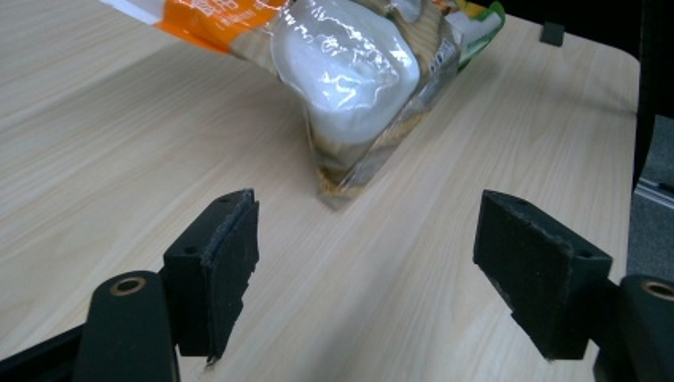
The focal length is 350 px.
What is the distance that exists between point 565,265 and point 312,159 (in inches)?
6.53

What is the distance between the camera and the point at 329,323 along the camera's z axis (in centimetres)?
15.8

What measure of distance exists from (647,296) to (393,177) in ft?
0.52

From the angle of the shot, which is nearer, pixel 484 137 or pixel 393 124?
pixel 393 124

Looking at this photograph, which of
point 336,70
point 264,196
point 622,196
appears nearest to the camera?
point 336,70

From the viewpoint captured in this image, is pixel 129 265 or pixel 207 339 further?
pixel 129 265

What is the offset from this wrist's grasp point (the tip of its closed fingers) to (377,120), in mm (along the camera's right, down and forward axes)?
(11, -43, 60)

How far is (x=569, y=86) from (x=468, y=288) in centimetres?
22.8

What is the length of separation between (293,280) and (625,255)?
185mm

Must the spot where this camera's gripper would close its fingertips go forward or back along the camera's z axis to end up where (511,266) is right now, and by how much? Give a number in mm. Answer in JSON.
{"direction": "back", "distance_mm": 26}

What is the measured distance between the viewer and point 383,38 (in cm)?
17.2

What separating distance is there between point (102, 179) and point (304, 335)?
5.83 inches

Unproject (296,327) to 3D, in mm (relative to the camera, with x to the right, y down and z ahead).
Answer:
(-19, 62, 156)

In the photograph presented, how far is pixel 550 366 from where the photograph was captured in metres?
0.15

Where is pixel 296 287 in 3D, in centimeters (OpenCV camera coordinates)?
(-2.0, 4.7, 16.8)

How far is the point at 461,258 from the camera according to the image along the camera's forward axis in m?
0.18

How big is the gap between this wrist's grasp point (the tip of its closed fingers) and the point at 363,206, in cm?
8.7

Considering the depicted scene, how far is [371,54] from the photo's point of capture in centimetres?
16.9

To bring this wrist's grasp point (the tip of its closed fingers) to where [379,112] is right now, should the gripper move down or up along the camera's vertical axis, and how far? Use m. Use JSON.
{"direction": "up", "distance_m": 0.047}

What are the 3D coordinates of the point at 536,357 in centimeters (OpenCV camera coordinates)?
(9.1, 7.5, 15.6)

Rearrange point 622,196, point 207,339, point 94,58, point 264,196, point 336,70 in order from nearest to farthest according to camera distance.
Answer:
point 207,339 → point 336,70 → point 264,196 → point 622,196 → point 94,58

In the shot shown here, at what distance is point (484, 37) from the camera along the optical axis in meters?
0.27

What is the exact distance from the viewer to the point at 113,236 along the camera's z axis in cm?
17.7

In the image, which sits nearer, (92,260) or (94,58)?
(92,260)

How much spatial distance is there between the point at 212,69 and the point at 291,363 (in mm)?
226

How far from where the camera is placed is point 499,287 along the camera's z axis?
0.09 m

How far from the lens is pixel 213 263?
69mm
